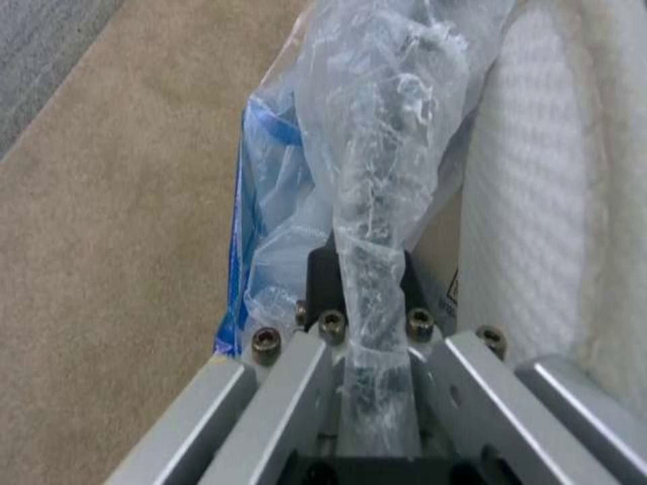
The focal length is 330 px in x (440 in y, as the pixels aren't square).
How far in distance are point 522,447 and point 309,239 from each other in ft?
0.386

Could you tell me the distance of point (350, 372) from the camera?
95 mm

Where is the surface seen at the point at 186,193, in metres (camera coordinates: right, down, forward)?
(-0.186, -0.052, 0.448)

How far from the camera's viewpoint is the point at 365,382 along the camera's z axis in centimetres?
9.3

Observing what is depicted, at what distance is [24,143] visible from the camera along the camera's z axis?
461 millimetres

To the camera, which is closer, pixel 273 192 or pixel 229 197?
pixel 273 192

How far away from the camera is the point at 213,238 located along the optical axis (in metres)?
0.428

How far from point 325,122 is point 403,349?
0.078m

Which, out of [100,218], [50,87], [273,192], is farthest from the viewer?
[50,87]

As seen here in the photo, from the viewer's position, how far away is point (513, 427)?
0.216 feet

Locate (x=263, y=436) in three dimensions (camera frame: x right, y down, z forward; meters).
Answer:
(-0.012, 0.029, 0.065)

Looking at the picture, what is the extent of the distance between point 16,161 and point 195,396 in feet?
1.834

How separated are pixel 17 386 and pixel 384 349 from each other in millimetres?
434

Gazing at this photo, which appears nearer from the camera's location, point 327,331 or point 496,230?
point 327,331

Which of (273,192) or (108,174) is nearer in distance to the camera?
(273,192)

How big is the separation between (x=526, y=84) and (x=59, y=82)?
0.664 meters

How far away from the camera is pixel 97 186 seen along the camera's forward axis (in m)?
0.439

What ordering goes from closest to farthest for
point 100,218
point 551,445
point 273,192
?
point 551,445
point 273,192
point 100,218

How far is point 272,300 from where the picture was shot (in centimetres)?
16.5

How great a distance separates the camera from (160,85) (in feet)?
1.750

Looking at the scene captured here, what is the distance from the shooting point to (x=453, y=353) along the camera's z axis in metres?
0.083

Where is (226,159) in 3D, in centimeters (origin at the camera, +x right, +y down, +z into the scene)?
(-13.9, -9.3, 47.8)

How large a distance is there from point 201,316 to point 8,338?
0.212 meters
